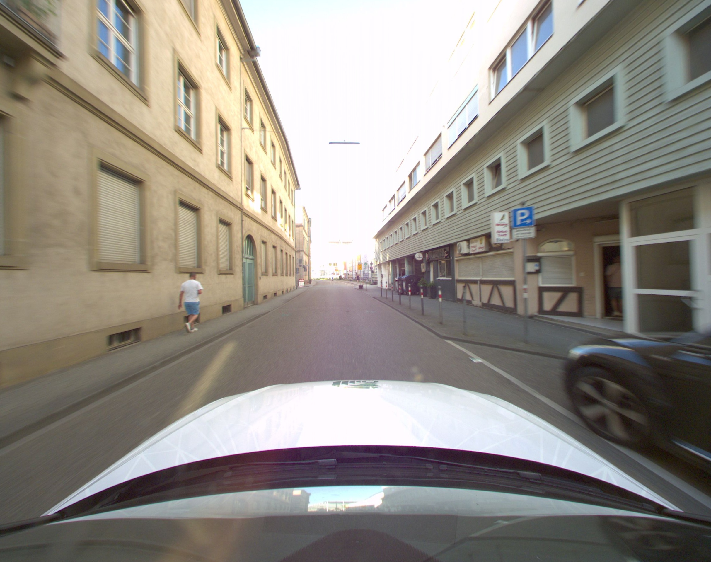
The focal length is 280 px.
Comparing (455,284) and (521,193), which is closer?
(521,193)

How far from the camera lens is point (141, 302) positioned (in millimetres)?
6787

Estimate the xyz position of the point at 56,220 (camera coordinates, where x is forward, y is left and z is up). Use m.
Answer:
(4.72, 5.08, 1.01)

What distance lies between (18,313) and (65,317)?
2.41 ft

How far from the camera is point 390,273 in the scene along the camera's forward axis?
29.8m

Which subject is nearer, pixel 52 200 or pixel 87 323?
pixel 52 200

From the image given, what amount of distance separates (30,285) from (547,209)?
428 inches

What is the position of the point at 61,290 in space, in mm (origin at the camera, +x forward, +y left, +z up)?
(4846, 5080, -166)

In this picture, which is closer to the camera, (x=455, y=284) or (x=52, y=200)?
(x=52, y=200)

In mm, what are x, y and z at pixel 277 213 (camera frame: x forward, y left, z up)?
(22465, 6201, 5329)

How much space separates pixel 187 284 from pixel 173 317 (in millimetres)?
1098

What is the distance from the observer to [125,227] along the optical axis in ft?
21.3

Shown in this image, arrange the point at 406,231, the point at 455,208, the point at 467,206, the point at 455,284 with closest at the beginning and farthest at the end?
1. the point at 467,206
2. the point at 455,208
3. the point at 455,284
4. the point at 406,231

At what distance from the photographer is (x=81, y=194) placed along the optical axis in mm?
5183

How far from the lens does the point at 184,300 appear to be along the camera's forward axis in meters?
7.83

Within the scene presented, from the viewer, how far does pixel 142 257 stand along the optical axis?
6941 millimetres

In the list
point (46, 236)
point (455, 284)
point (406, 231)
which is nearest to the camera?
point (46, 236)

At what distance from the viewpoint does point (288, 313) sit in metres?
12.9

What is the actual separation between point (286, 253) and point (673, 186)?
2501cm

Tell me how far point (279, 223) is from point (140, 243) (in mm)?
16460

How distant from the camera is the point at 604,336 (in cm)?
295

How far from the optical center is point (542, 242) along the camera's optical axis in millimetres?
9059

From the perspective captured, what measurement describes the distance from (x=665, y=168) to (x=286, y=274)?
24591 mm
